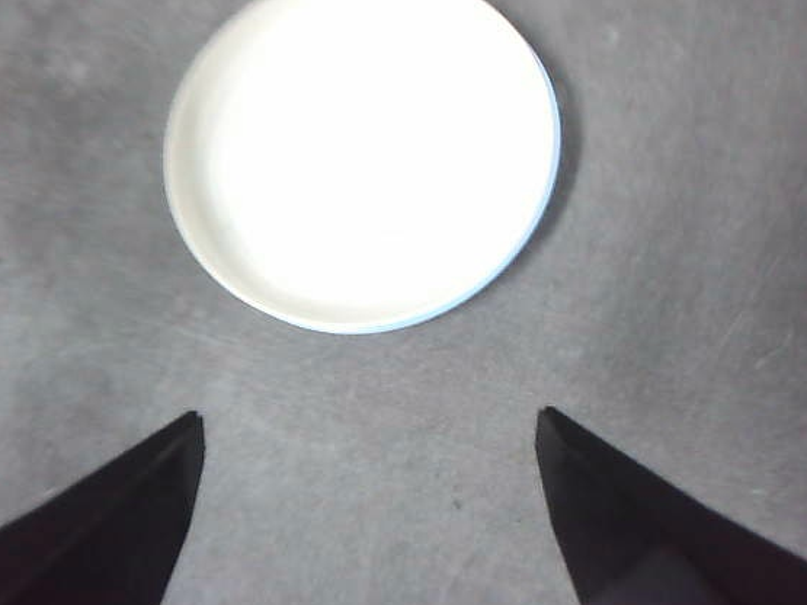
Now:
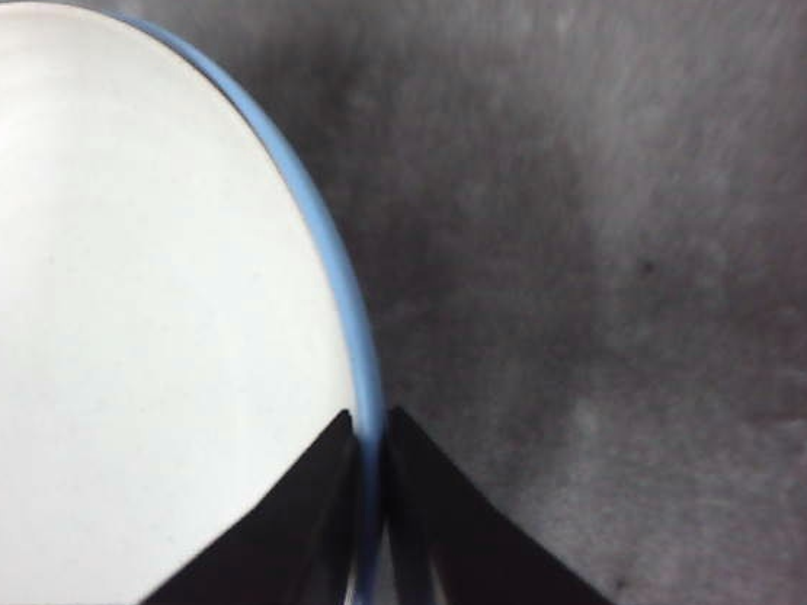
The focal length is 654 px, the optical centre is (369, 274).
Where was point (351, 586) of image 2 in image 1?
on the gripper
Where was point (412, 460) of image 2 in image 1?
on the gripper
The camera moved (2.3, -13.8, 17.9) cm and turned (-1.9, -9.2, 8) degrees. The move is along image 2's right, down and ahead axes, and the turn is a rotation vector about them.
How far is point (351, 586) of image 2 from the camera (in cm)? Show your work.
Match in image 1: it moves with the camera, so can't triangulate
Depth ≈ 10.3 cm
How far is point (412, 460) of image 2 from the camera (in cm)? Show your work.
Match in image 1: it moves with the camera, so can't triangulate
Depth ≈ 9.9 cm
